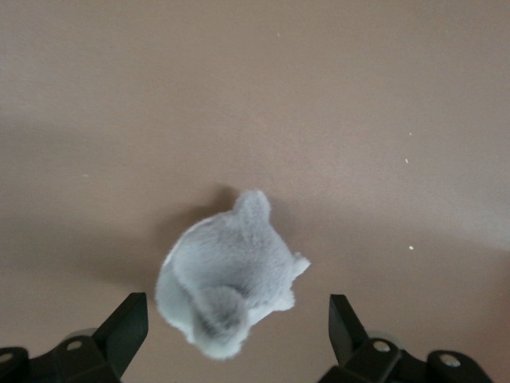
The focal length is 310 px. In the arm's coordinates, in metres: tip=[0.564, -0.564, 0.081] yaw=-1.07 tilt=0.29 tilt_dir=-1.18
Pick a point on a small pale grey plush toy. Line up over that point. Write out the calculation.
Small pale grey plush toy: pixel (228, 275)
Going straight down, the gripper lands at: (238, 311)
Gap right in the image ≈ 0.000 m
Gap up in the image ≈ 0.012 m
Image right, in the arm's axes = (cos(yaw), sin(yaw)) = (cos(-1.07), sin(-1.07)) = (0.480, -0.877)
Image up, in the arm's axes = (-sin(yaw), cos(yaw)) = (0.877, 0.480)
Move = gap right × image right + gap up × image up = 0.000 × (0.480, -0.877) + 0.012 × (0.877, 0.480) = (0.011, 0.006) m
New position = tip + move = (0.564, -0.564) + (0.011, 0.006) = (0.575, -0.558) m
Distance to move = √(0.011² + 0.006²) = 0.013 m
Lined up before the move (within 0.02 m)? 0.013 < 0.02, so yes
